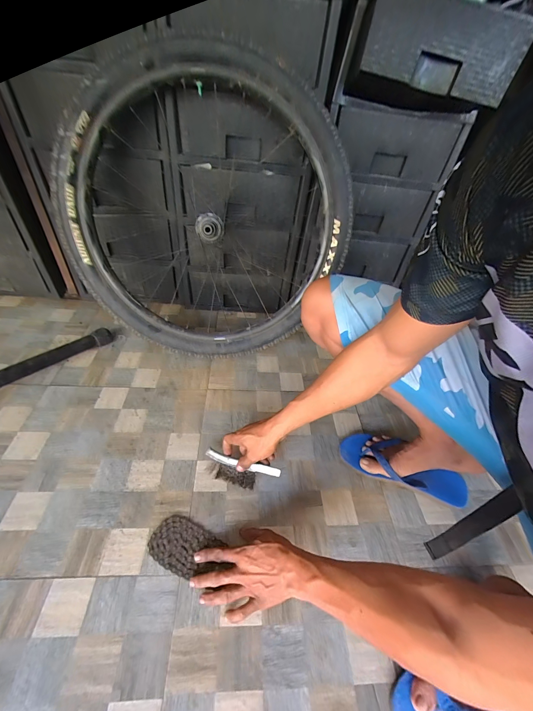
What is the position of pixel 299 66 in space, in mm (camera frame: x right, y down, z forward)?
(71, -632, 628)

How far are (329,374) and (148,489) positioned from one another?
428 mm

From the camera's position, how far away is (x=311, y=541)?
1.766 ft

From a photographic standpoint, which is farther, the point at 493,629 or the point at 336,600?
the point at 336,600

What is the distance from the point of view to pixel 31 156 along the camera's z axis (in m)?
0.708

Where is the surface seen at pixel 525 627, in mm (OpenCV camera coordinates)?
(177, 185, 196)

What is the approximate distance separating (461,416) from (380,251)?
0.637 m

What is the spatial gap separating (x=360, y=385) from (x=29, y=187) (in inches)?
38.03

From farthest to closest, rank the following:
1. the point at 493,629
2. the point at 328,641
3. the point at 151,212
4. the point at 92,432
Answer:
the point at 151,212, the point at 92,432, the point at 328,641, the point at 493,629

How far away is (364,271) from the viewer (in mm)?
944

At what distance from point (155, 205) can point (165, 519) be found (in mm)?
754

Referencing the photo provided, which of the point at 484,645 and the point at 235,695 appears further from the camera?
the point at 235,695

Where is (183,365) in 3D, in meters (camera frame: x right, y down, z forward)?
(-0.240, 0.028, 0.829)

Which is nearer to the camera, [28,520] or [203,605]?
[203,605]

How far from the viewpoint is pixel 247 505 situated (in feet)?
1.873

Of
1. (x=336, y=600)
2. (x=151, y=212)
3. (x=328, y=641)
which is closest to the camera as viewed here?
(x=336, y=600)

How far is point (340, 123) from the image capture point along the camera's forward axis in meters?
0.708

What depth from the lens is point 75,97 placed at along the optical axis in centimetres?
56.2

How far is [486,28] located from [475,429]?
2.389ft

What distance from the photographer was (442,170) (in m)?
0.753

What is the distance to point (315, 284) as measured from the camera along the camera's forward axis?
1.806ft

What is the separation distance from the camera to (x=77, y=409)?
69.1 cm

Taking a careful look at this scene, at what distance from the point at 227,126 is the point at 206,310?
52.6 centimetres
